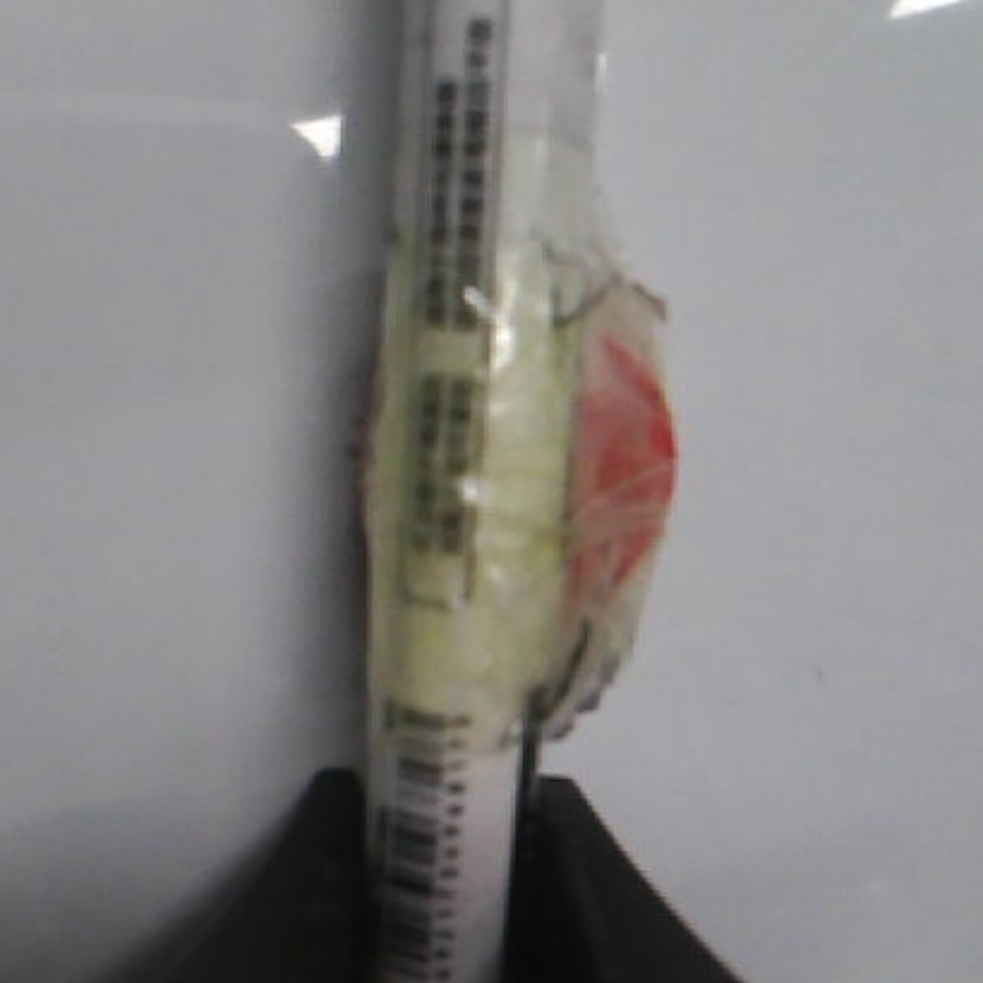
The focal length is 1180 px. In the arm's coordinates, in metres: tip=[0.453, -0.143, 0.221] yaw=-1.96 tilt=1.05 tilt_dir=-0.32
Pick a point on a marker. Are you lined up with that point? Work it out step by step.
Marker: at (451, 480)
Spot straight below the gripper: (436, 863)
Error right in the image ≈ 0.005 m
Error up in the image ≈ 0.006 m
Image right, in the arm's axes = (cos(yaw), sin(yaw)) = (cos(-1.96), sin(-1.96)) = (-0.379, -0.925)
Image up, in the arm's axes = (-sin(yaw), cos(yaw)) = (0.925, -0.379)
Move = error right × image right + error up × image up = 0.005 × (-0.379, -0.925) + 0.006 × (0.925, -0.379) = (0.004, -0.007) m
Target = tip + move = (0.453, -0.143) + (0.004, -0.007) = (0.457, -0.150) m
Distance to move = √(0.004² + (-0.007)²) = 0.008 m
Lined up (within 0.02 m)? 0.008 < 0.02, so yes
